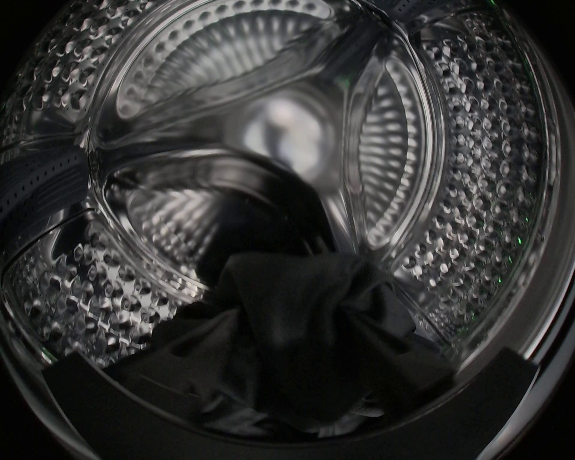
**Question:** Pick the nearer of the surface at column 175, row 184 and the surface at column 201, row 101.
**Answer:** surface at column 201, row 101

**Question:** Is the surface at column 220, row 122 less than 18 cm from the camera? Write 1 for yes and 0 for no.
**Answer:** 1

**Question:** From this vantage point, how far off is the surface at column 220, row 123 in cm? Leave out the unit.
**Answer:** 11.2

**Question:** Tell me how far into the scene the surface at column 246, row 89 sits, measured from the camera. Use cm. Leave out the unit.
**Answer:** 9.8

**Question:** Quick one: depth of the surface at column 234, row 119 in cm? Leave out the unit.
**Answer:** 11.1

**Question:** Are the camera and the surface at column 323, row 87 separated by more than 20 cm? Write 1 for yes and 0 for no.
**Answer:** 0

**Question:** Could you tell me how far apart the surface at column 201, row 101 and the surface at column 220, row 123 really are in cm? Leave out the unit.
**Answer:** 3.0

